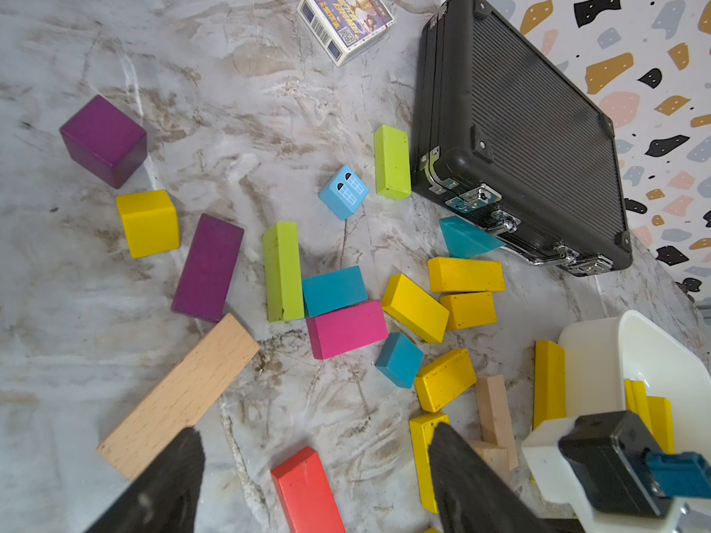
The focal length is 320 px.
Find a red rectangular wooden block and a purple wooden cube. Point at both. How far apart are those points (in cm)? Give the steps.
Red rectangular wooden block: pixel (306, 491), depth ≈ 19.5 cm
Purple wooden cube: pixel (103, 140), depth ≈ 17.0 cm
Offset across the image ≈ 22.0 cm
Depth offset = 19.5 - 17.0 = 2.5 cm
Distance = √(offset across the image² + depth offset²) = √(22.0² + 2.5²) = 22.1 cm
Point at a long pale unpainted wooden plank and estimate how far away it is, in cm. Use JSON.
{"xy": [182, 397], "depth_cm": 17.6}
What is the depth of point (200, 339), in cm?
20.0
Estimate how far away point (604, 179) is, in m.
0.381
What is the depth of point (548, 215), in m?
0.308
